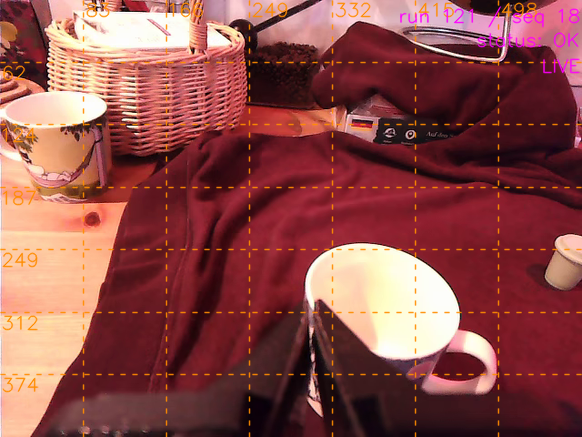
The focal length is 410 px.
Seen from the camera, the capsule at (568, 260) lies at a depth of 29.2 cm.
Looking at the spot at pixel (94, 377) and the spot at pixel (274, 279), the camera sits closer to the spot at pixel (94, 377).
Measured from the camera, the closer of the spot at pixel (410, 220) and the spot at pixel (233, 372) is the spot at pixel (233, 372).
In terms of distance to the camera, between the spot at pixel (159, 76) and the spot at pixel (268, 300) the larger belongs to the spot at pixel (159, 76).
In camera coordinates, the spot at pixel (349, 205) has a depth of 37.2 cm.
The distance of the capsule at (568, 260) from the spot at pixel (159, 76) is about 39.2 cm.
